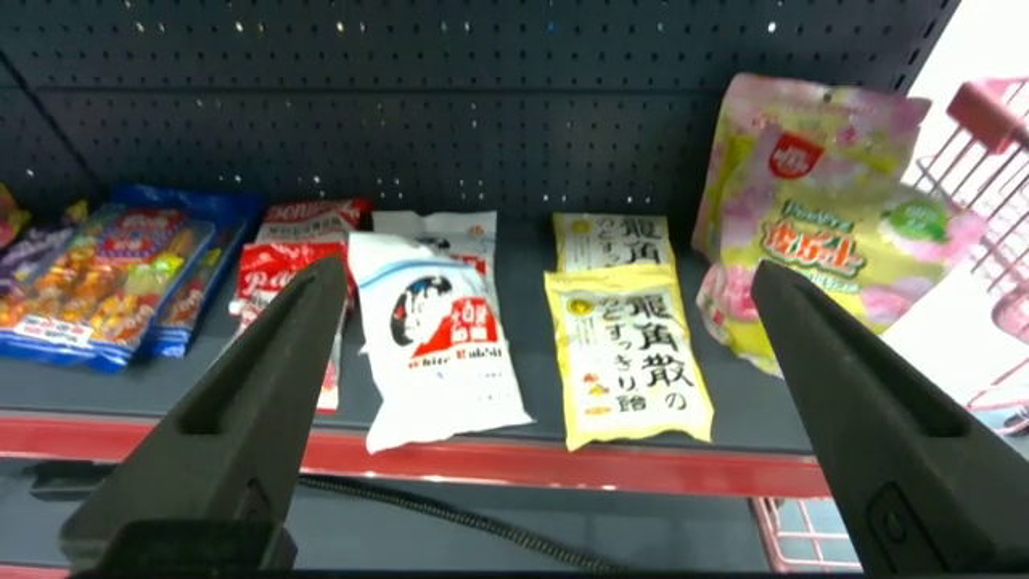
Can you measure the red shelf lip at 631,468 to the white candy bag at 434,332?
[A] 0.899m [B] 0.172m [C] 0.298m [D] 0.518m
B

How far should the jaws open to grab the white candy bag at 434,332?
[A] 0.174m [B] 0.104m
B

